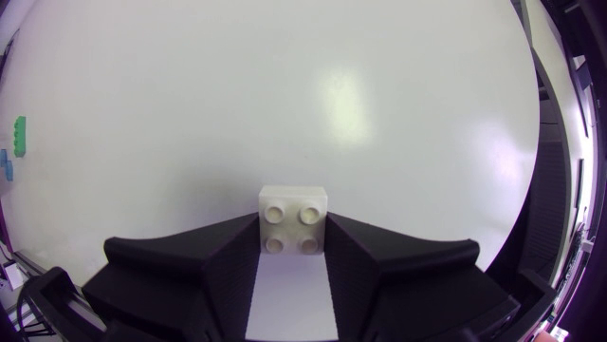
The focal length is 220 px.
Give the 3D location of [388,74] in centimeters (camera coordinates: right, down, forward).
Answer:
(6.7, -6.1, 13.7)

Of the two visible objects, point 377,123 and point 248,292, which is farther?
point 377,123

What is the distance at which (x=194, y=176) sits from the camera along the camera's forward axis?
0.444 feet

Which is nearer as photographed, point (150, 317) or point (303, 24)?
point (150, 317)

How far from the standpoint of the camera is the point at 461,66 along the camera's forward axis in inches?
5.45

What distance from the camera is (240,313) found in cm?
6.9

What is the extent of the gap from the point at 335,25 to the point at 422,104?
88 mm

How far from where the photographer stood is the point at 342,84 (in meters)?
0.14

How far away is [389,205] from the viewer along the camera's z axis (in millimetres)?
140

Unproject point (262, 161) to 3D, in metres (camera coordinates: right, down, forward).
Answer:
(-0.021, 0.001, 0.136)

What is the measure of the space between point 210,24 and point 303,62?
0.08m

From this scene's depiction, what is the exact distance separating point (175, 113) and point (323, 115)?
0.10 meters

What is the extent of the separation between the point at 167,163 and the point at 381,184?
0.494 feet

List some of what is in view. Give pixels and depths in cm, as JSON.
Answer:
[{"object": "white brick", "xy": [295, 201], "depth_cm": 10.1}]

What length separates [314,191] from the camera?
10.8 cm

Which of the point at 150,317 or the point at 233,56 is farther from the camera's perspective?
the point at 233,56

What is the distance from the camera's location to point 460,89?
139 mm

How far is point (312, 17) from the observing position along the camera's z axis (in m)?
0.13
